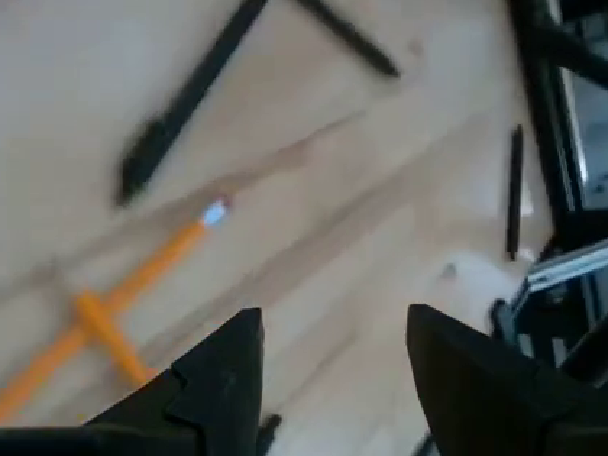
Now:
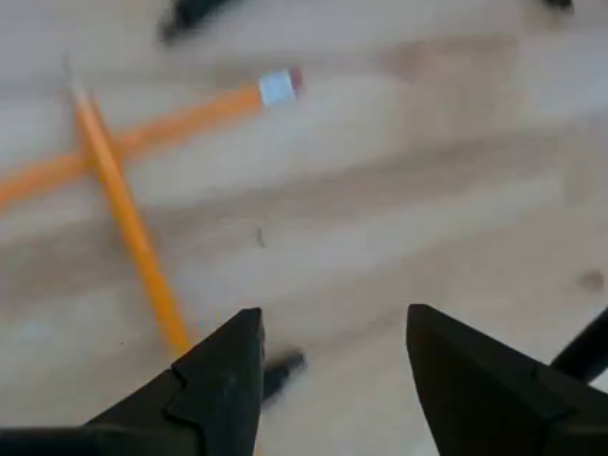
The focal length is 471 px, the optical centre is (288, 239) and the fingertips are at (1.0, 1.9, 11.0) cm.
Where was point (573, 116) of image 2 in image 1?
[415, 153]
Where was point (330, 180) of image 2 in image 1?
[266, 271]
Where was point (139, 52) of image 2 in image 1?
[100, 223]
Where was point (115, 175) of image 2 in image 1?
[112, 333]
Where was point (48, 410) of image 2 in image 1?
out of view
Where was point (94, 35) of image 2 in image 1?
[60, 222]
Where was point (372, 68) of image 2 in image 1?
[276, 170]
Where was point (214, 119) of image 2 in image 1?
[172, 256]
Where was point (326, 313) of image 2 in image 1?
[288, 374]
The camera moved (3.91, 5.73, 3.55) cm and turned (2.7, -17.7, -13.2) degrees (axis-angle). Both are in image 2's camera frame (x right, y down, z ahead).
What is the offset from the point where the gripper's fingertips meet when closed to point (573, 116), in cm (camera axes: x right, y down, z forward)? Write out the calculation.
In image 1: (415, 153)
Lens distortion: small
Corrected for the turn = (415, 153) rotated by (-2.7, 17.7, 13.2) degrees = (606, 219)
Disparity in y = 219 − 116 = 103 px
Pixels from centre = 219 − 239 = -20 px
Depth = (focal length × move down − pixels from centre × move ahead) / disparity = (471 × 5.73 − (-20) × 3.55) / 103 = (2698.83 − (-71)) / 103 = 2769.83 / 103 = 26.9 cm
Right of the camera ≈ 16.5 cm
Down from the camera ≈ -7.1 cm
From the fingertips = (right, down, depth) − fingertips = (16.5, -7.1, 26.9) − (1.0, 1.9, 11.0) = (15.5, -9.0, 15.9) cm
Between the fingers? no
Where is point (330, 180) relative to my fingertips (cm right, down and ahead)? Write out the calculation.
In image 1: (266, 271)
Lens distortion: small
Corrected for the turn = (266, 271) rotated by (-2.7, 17.7, 13.2) degrees = (404, 306)
Disparity in y = 306 − 180 = 126 px
Pixels from centre = 306 − 239 = 67 px
Depth = (focal length × move down − pixels from centre × move ahead) / disparity = (471 × 5.73 − 67 × 3.55) / 126 = (2698.83 − 237.85) / 126 = 2460.98 / 126 = 19.5 cm
Right of the camera = (x − centre x) × depth / focal length = (330 − 288) × 19.5 / 471 = 1.7 cm
Down from the camera = (y − centre y) × depth / focal length = (180 − 239) × 19.5 / 471 = -2.4 cm
From the fingertips = (right, down, depth) − fingertips = (1.7, -2.4, 19.5) − (1.0, 1.9, 11.0) = (0.7, -4.3, 8.5) cm
Between the fingers? no
